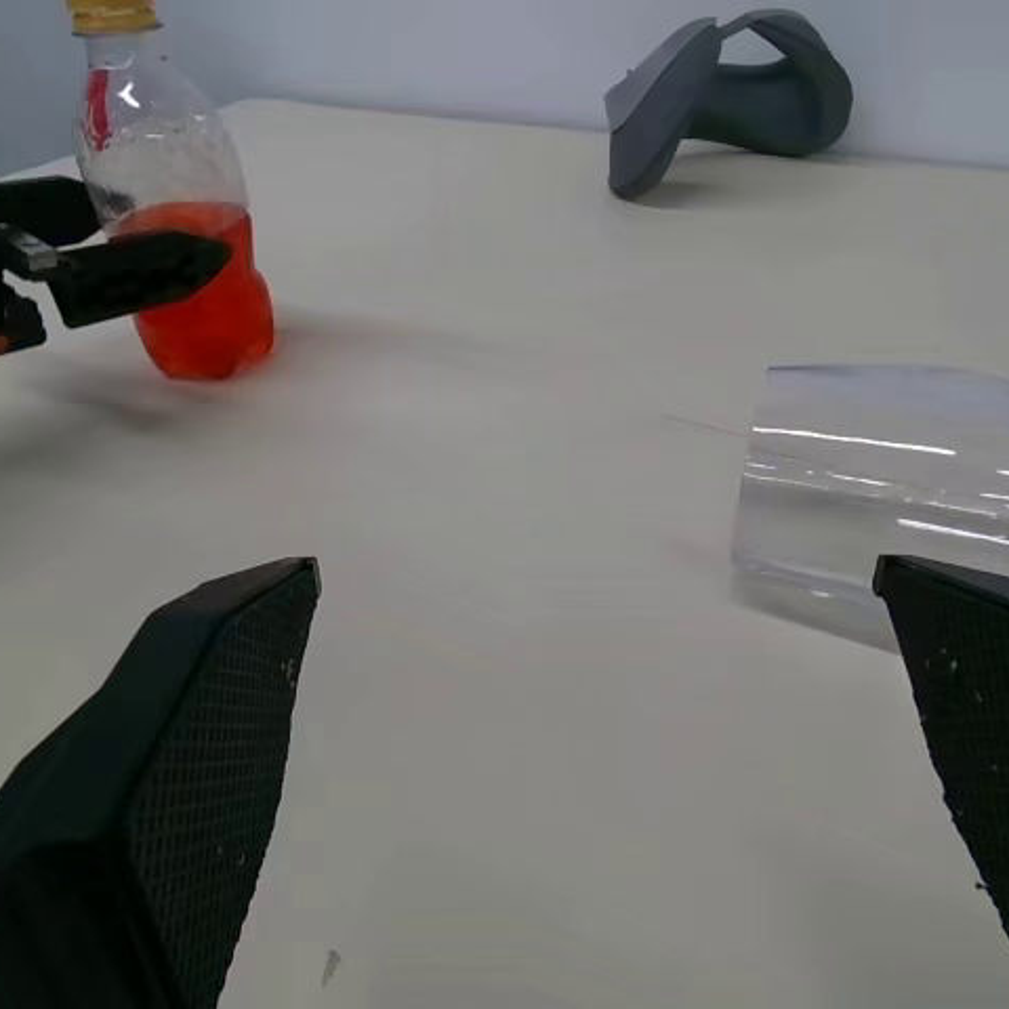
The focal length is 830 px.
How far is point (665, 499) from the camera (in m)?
0.281
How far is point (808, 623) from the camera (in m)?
0.234
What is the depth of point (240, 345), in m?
0.359
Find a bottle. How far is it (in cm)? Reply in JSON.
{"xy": [158, 162], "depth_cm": 31.0}
